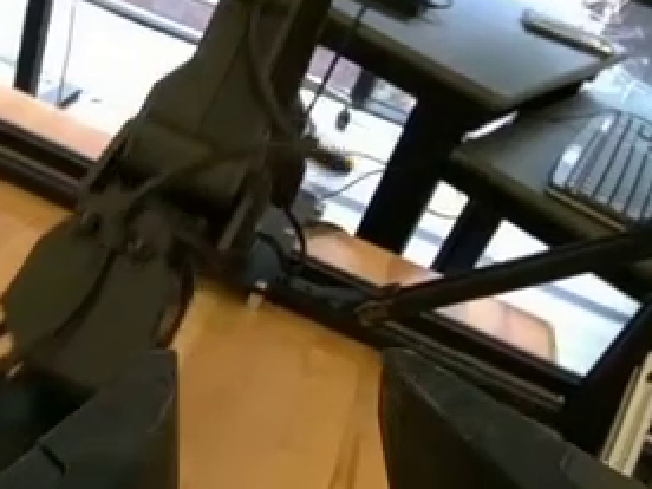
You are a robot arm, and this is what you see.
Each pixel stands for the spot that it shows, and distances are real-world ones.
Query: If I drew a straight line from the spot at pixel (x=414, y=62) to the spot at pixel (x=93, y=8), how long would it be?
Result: They're about 272.7cm apart.
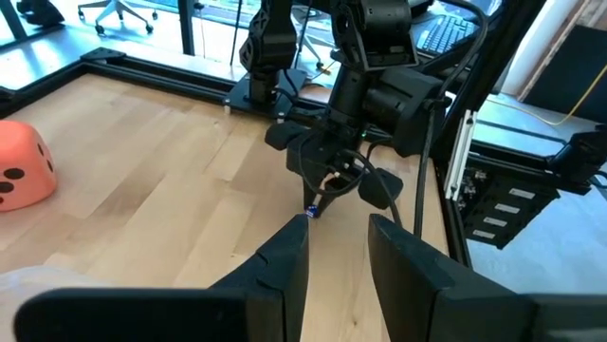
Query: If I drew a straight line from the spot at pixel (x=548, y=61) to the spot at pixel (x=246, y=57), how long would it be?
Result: They're about 356.1cm apart.
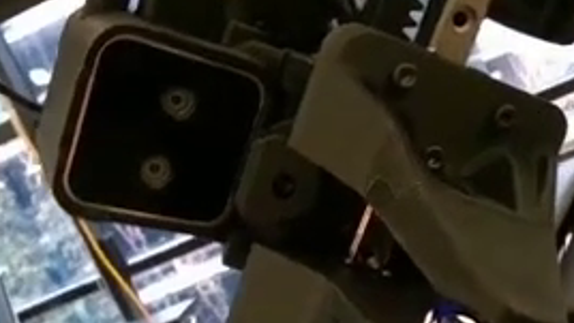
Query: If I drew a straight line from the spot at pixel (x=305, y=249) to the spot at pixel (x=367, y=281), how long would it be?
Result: They're about 1.9cm apart.
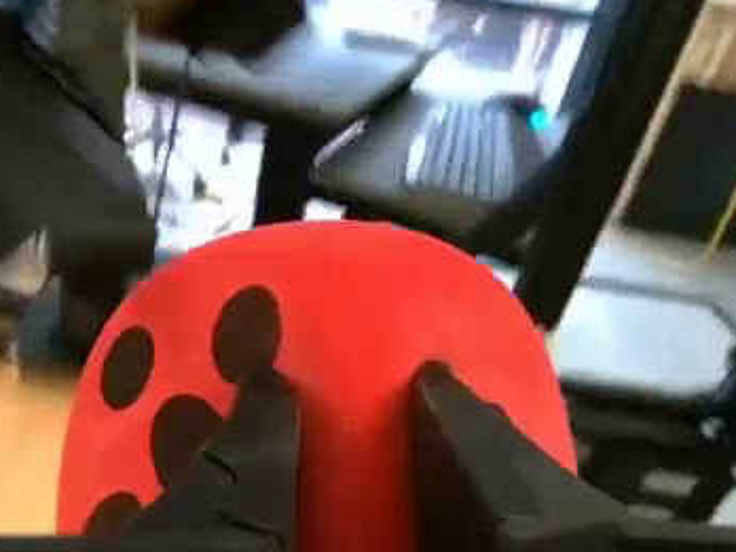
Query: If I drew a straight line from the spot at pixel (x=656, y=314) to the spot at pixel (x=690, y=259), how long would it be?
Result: They're about 67.7cm apart.
